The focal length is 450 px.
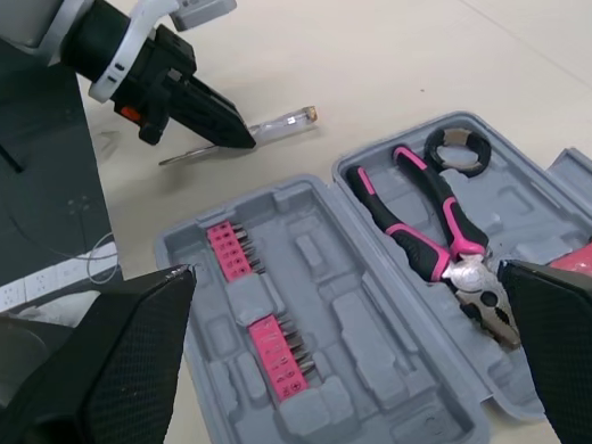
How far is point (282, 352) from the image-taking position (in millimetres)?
230

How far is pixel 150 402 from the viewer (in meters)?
0.074

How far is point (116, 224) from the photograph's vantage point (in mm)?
326

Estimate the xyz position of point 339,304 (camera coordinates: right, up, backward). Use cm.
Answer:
(2.4, -4.6, -24.6)

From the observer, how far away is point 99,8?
28.1cm

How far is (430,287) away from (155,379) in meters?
0.197

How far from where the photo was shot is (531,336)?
0.086 metres

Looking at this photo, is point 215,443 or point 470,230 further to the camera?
point 470,230

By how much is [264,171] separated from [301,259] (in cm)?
9.3

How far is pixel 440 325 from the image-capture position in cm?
23.0

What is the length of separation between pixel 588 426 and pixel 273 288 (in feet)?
0.650

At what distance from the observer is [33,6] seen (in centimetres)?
25.8

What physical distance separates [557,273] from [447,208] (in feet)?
0.646

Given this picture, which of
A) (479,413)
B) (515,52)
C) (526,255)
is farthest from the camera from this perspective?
(515,52)

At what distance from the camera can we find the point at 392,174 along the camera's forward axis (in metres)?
0.311

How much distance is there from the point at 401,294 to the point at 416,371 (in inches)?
1.65

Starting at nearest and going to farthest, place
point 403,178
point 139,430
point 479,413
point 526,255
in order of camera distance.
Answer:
point 139,430 < point 479,413 < point 526,255 < point 403,178

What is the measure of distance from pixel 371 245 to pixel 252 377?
0.334 feet

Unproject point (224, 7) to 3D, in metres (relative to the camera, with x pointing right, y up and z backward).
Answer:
(-0.047, 0.143, -0.300)

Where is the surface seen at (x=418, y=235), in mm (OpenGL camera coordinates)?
(73, -8, -265)

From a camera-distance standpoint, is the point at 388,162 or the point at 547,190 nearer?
the point at 547,190

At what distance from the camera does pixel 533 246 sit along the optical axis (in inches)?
10.02

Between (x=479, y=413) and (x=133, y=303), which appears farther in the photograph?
(x=479, y=413)
